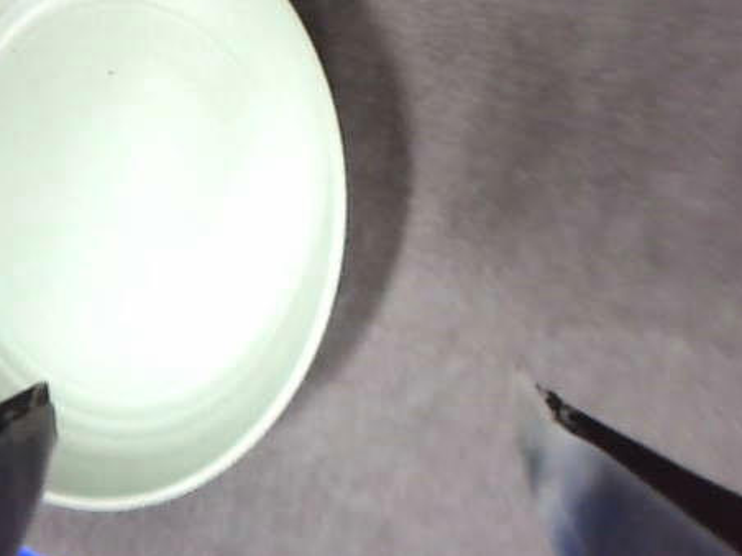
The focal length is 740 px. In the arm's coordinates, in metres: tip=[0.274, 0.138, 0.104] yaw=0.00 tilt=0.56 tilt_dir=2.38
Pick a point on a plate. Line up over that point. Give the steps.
Plate: at (97, 182)
Spot straight below the gripper: (418, 350)
Offset right in the picture ≈ -0.112 m
Offset up in the picture ≈ 0.053 m
Picture right, in the arm's axes = (cos(yaw), sin(yaw)) = (cos(0.00), sin(0.00)) = (1.000, 0.000)
Picture up, in the arm's axes = (-sin(yaw), cos(yaw)) = (0.000, 1.000)
Move = offset right * picture right + offset up * picture up = -0.112 * (1.000, 0.000) + 0.053 * (0.000, 1.000) = (-0.112, 0.053) m
Target = tip + move = (0.274, 0.138) + (-0.112, 0.053) = (0.162, 0.191) m
Distance to move = sqrt((-0.112)^2 + 0.053^2) = 0.124 m
Lined up already (within 0.02 m)? 0.124 >= 0.02, so no
